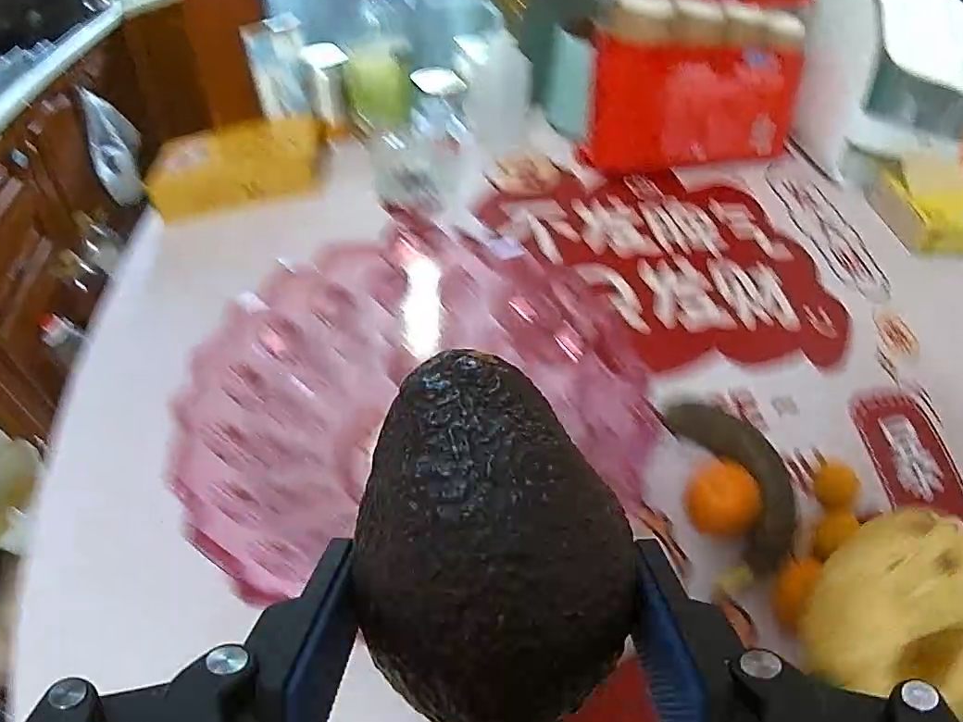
[request] If a finger tracing straight across the picture must touch the dark curved banana @ (732, 438) before the dark avocado @ (496, 576), does it start from the left or right?
[reply] right
[request] Of the dark curved banana @ (732, 438) and the dark avocado @ (496, 576), is the dark avocado @ (496, 576) the one that isn't nearer the camera?
[reply] no
[request] In a depth map coloured red for near and blue for far, would the dark curved banana @ (732, 438) be redder than the dark avocado @ (496, 576)?
[reply] no
[request] If this photo were mirrored horizontally, which would appear on the left, the dark curved banana @ (732, 438) or the dark avocado @ (496, 576)?
[reply] the dark curved banana
